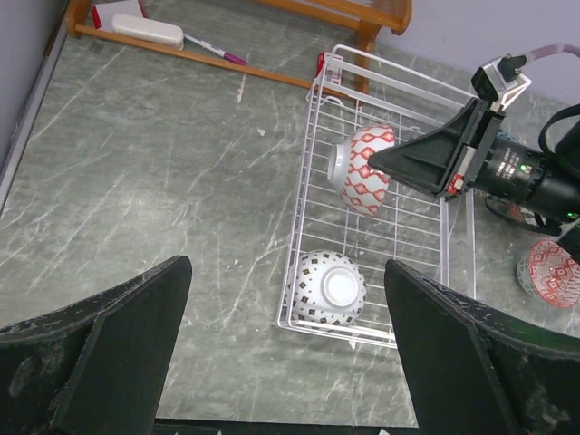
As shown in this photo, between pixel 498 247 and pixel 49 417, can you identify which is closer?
pixel 49 417

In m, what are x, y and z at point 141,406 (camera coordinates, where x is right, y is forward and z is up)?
(-0.044, 0.105, -0.056)

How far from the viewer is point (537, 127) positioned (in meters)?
0.793

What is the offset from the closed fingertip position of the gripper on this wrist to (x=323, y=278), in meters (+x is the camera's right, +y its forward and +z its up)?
(0.043, 0.299, -0.055)

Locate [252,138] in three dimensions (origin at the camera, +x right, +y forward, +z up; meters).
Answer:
(-0.060, 0.584, 0.135)

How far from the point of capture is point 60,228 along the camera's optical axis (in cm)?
46.8

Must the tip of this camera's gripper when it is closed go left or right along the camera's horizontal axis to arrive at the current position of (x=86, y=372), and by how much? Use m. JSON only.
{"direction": "left", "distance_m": 0.046}

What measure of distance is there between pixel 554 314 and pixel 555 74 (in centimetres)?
51.6

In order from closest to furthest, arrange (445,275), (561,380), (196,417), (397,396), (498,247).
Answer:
(561,380) → (196,417) → (397,396) → (445,275) → (498,247)

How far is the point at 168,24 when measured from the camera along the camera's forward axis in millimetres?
554

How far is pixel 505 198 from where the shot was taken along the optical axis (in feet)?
1.171

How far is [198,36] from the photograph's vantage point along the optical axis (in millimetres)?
610

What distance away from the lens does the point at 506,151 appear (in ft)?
1.112

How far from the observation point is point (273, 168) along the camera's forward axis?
0.580 m

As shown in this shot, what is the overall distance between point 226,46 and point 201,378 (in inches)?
21.12

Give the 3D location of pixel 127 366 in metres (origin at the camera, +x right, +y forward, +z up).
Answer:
(-0.044, 0.096, -0.040)

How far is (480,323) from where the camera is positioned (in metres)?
0.080

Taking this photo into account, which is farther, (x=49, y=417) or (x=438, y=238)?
(x=438, y=238)

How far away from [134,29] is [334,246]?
45.8 cm

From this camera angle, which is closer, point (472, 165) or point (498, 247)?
point (472, 165)

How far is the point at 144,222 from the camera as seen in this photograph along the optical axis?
500 millimetres

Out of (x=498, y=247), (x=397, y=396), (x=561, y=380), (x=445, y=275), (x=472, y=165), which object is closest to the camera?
(x=561, y=380)

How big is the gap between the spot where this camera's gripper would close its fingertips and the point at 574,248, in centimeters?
31.3

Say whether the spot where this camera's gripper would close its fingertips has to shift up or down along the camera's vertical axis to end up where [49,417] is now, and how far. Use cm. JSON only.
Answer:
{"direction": "down", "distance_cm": 2.0}

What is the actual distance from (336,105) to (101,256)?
0.460 meters

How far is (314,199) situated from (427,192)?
0.754ft

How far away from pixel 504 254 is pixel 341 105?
41.5 cm
